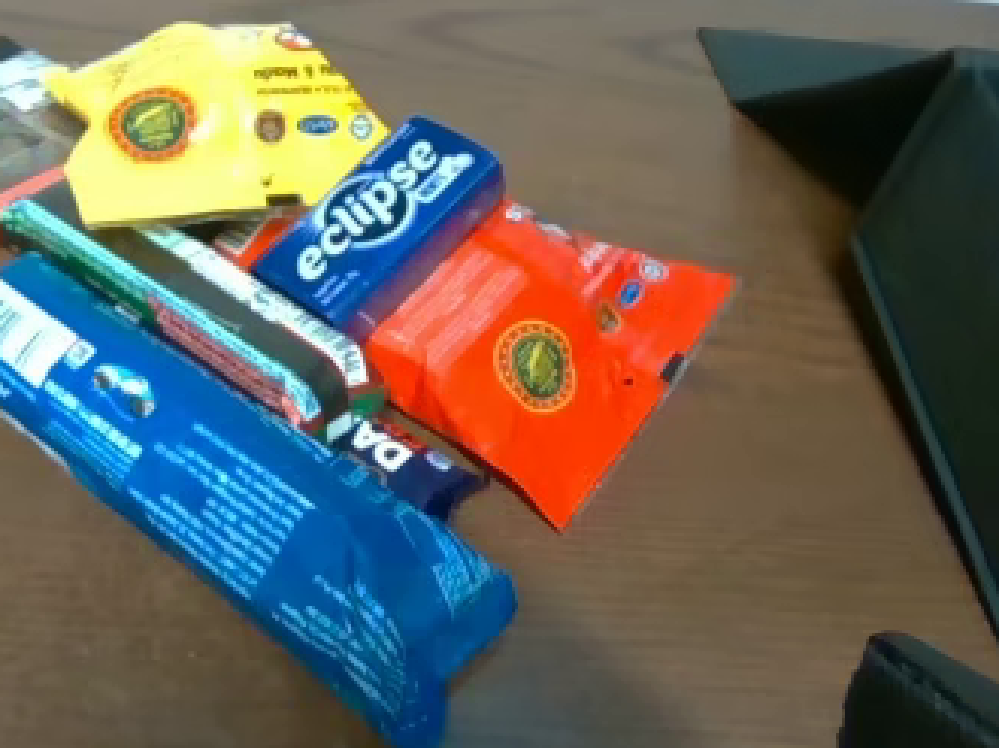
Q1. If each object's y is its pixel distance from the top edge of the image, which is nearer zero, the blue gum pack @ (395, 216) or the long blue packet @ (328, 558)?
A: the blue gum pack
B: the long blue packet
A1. A

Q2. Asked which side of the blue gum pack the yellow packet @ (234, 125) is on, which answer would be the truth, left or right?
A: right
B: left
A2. B

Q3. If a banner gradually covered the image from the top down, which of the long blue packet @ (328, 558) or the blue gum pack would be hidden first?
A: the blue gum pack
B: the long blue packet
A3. A

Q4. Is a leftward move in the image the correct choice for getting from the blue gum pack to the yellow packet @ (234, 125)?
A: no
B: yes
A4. B

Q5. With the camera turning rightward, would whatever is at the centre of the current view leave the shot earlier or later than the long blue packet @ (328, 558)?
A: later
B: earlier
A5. A

